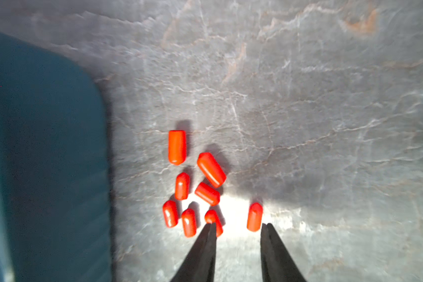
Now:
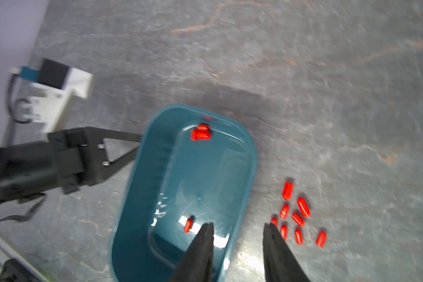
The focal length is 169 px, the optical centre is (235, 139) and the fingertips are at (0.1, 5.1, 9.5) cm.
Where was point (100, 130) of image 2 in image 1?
out of view
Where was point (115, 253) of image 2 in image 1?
out of view
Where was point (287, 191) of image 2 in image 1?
[176, 147]
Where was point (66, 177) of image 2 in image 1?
out of view
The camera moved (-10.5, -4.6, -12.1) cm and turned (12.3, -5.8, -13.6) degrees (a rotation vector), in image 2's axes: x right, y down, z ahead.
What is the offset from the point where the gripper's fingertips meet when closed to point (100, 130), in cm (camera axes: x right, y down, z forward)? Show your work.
In image 1: out of view, so can't triangulate
Depth by eye ≈ 21.5 cm
Right of the camera ≈ -17.3 cm
Down from the camera ≈ -1.0 cm
From the fingertips = (right, down, depth) − fingertips = (-17.3, -1.0, 21.5) − (0.1, 5.1, 9.5) = (-17.4, -6.1, 12.0) cm
Would the fingertips close on that exact spot? no
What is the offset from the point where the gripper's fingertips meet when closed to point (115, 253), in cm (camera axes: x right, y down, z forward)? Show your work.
In image 1: out of view, so can't triangulate
Depth by eye ≈ 23.6 cm
Right of the camera ≈ -16.8 cm
Down from the camera ≈ 14.9 cm
From the fingertips = (right, down, depth) − fingertips = (-16.8, 14.9, 23.6) − (0.1, 5.1, 9.5) = (-16.9, 9.8, 14.1) cm
Would the fingertips close on that exact spot? no
